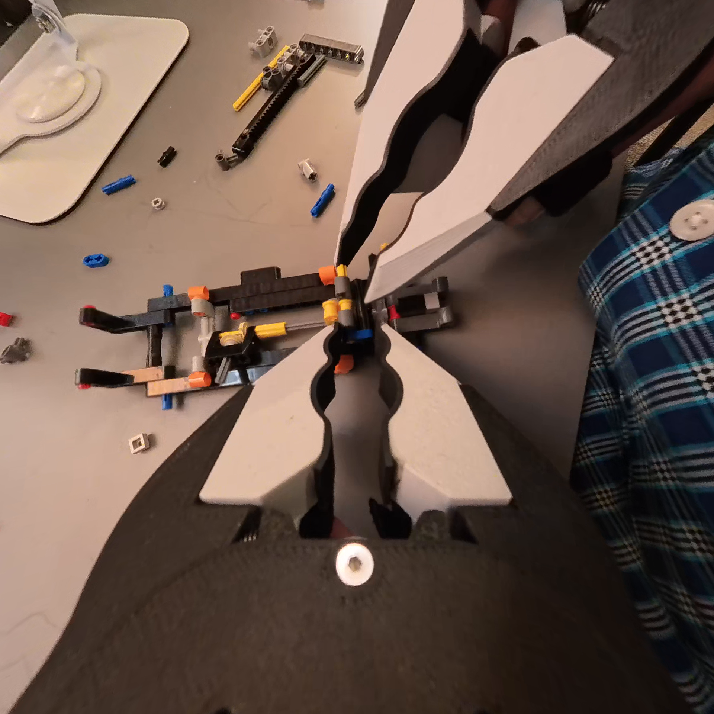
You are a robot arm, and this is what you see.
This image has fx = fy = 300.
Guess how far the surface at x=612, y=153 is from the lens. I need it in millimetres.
approximately 110 mm

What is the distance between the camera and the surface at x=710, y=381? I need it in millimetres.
approximately 78 mm

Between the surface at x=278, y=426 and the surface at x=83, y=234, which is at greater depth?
the surface at x=83, y=234

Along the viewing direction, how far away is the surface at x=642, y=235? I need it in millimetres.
approximately 94 mm

